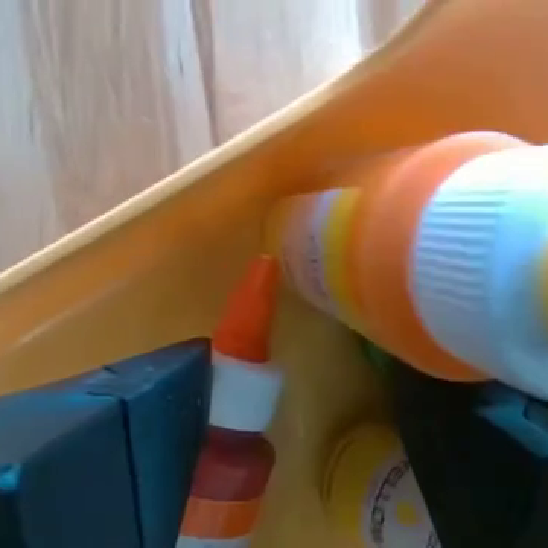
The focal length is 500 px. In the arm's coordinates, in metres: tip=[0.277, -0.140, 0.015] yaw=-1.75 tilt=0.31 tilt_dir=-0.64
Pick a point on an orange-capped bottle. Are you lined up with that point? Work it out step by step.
Orange-capped bottle: pixel (239, 382)
Where the gripper would land: (296, 343)
Gap right in the picture ≈ -0.016 m
Gap up in the picture ≈ -0.003 m
Picture right, in the arm's axes = (cos(yaw), sin(yaw)) = (cos(-1.75), sin(-1.75)) = (-0.178, -0.984)
Picture up, in the arm's axes = (-sin(yaw), cos(yaw)) = (0.984, -0.178)
Move = gap right × picture right + gap up × picture up = -0.016 × (-0.178, -0.984) + (-0.003) × (0.984, -0.178) = (0.000, 0.016) m
Target = tip + move = (0.277, -0.140) + (0.000, 0.016) = (0.277, -0.124) m
Length of the move = √(0.000² + 0.016²) = 0.016 m
Lined up (within 0.02 m)? 0.016 < 0.02, so yes
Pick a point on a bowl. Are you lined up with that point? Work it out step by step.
Bowl: pixel (70, 306)
Where the gripper would land: (296, 343)
Gap right in the picture ≈ -0.055 m
Gap up in the picture ≈ 0.009 m
Picture right, in the arm's axes = (cos(yaw), sin(yaw)) = (cos(-1.75), sin(-1.75)) = (-0.178, -0.984)
Picture up, in the arm's axes = (-sin(yaw), cos(yaw)) = (0.984, -0.178)
Move = gap right × picture right + gap up × picture up = -0.055 × (-0.178, -0.984) + 0.009 × (0.984, -0.178) = (0.019, 0.053) m
Target = tip + move = (0.277, -0.140) + (0.019, 0.053) = (0.296, -0.087) m
Length of the move = √(0.019² + 0.053²) = 0.056 m
Lined up (within 0.02 m)? 0.056 ≥ 0.02, so no
